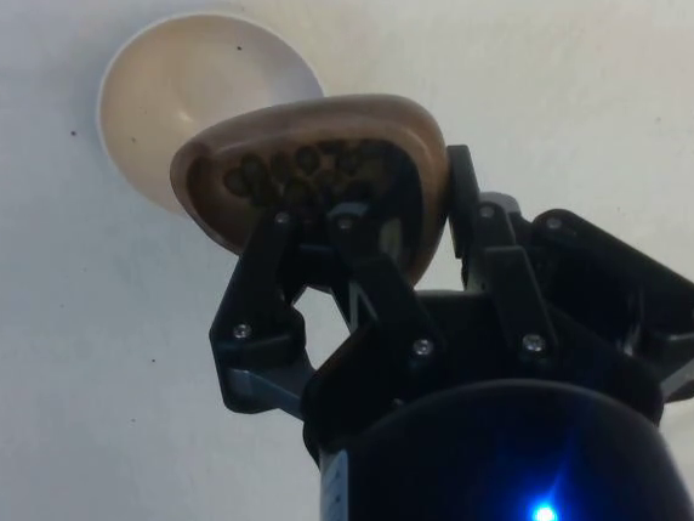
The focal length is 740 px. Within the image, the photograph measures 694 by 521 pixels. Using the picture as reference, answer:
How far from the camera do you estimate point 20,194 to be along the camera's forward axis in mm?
462

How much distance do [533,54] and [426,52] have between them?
2.42 inches

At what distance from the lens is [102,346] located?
0.539 metres

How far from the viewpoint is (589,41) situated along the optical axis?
16.81 inches

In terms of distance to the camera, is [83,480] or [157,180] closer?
[157,180]

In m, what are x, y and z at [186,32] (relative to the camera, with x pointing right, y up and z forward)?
(-0.083, 0.117, 0.386)

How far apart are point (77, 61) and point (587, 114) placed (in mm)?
298

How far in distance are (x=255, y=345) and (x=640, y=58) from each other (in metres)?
0.362

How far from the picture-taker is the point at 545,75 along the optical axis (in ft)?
1.434

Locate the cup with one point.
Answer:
(316, 163)

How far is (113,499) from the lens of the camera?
644 mm

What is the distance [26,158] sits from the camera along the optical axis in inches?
17.61

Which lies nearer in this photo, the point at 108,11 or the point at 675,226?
the point at 108,11

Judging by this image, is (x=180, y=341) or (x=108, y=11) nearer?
(x=108, y=11)

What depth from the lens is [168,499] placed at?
64.9 cm

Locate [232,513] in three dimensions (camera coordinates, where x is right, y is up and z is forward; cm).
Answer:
(-10.4, -23.0, 66.7)

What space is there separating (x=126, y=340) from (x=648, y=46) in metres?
0.393

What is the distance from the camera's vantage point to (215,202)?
0.210 m
